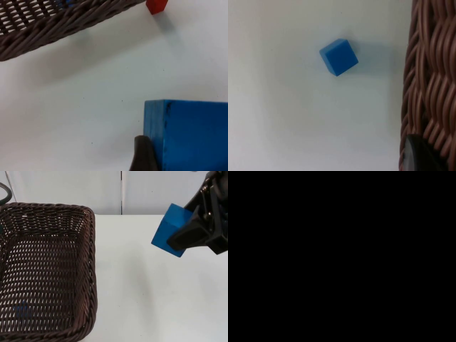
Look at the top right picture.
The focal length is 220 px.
object width the small blue cube located at 339,56: 37 mm
the small blue cube located at 339,56 camera depth: 237 mm
